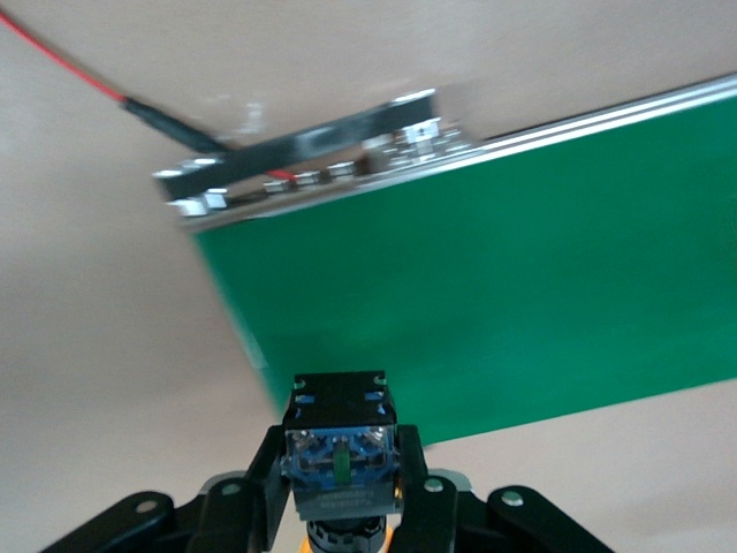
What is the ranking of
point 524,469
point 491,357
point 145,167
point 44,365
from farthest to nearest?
point 524,469, point 44,365, point 145,167, point 491,357

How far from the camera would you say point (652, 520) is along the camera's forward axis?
39.5cm

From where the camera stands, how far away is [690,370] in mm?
229

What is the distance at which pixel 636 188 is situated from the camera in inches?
7.39

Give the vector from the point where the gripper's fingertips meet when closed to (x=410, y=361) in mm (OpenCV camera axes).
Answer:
(29, -23, 59)

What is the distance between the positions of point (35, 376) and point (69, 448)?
70 millimetres

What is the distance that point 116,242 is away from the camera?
0.264 meters

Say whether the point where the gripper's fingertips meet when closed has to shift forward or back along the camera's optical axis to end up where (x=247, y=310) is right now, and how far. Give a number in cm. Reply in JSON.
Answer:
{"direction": "forward", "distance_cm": 4.6}

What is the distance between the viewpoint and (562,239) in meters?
0.197

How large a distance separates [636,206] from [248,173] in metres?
0.166

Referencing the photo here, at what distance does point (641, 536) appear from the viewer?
1.326 feet

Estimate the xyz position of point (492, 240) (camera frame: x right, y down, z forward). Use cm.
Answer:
(5.3, -1.8, 19.6)

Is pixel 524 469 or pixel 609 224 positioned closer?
pixel 609 224

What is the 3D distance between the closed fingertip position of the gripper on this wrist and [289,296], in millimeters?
75

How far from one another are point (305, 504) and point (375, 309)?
9.4cm

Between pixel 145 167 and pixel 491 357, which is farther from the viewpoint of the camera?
pixel 145 167

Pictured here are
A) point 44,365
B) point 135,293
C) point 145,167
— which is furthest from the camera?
point 44,365

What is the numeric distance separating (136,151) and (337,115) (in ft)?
0.366

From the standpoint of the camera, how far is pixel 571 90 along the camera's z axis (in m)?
0.233

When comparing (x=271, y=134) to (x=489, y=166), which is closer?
(x=489, y=166)

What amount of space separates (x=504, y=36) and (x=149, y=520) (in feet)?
0.798

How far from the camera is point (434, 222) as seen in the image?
0.630ft

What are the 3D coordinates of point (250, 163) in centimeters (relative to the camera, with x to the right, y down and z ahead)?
(-5.1, -4.9, 18.5)

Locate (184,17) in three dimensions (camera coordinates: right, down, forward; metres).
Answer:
(-0.090, -0.127, 0.213)

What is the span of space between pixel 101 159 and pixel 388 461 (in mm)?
223

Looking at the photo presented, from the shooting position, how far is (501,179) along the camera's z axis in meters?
0.185

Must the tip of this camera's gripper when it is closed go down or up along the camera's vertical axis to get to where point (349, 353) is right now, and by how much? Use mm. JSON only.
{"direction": "up", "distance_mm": 27}
